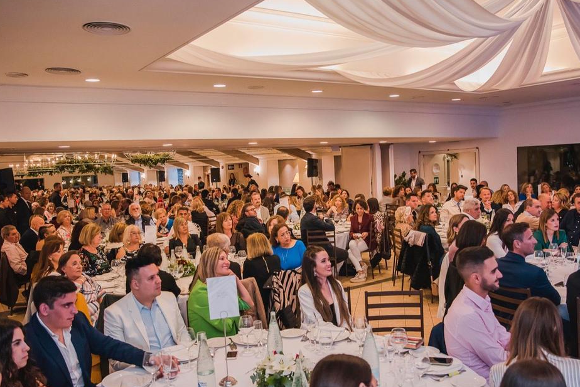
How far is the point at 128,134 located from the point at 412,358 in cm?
654

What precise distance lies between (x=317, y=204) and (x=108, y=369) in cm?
917

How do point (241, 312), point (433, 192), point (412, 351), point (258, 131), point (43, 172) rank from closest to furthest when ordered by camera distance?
point (412, 351)
point (241, 312)
point (258, 131)
point (433, 192)
point (43, 172)

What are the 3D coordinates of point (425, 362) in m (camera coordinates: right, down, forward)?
(0.79, 0.98, 2.81)

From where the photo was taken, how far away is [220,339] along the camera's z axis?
3487mm

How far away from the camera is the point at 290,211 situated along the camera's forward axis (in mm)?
10681

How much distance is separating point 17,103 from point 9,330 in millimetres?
5499

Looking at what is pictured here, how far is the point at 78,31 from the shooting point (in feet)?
14.1

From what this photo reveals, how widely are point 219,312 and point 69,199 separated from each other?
18647 mm

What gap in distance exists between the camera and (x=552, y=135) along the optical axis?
42.9 ft

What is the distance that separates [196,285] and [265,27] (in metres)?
4.54

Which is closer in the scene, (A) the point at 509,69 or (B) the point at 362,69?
(A) the point at 509,69

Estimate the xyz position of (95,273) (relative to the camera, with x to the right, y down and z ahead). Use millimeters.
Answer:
(-2340, 964, 5963)

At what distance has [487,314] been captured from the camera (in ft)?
10.2

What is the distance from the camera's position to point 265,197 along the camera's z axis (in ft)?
41.7

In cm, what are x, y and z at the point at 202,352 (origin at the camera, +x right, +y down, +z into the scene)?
(-46, 83, 256)

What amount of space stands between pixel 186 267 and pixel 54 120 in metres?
3.35

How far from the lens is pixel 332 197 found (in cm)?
1265

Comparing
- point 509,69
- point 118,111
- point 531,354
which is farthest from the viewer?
point 118,111

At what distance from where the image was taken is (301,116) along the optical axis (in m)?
9.89

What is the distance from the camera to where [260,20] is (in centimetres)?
712

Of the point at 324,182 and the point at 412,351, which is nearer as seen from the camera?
the point at 412,351

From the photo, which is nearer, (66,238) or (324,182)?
(66,238)
